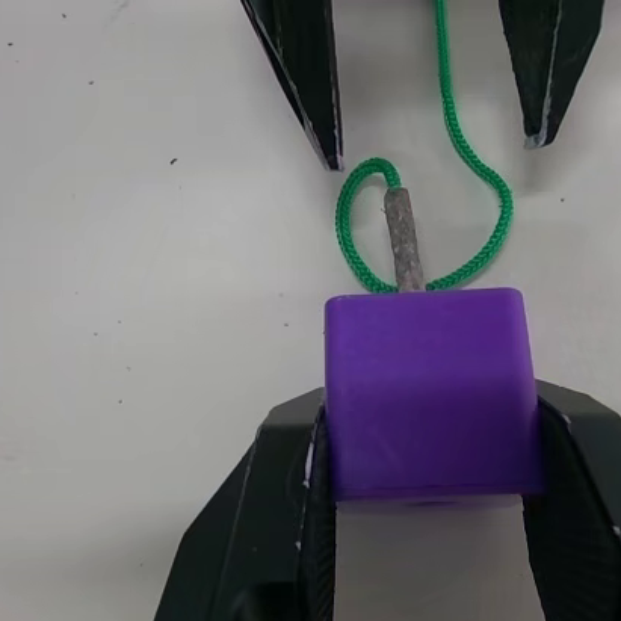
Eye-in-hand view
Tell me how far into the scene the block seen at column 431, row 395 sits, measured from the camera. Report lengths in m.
0.080m
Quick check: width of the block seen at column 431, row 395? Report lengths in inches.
1.1in
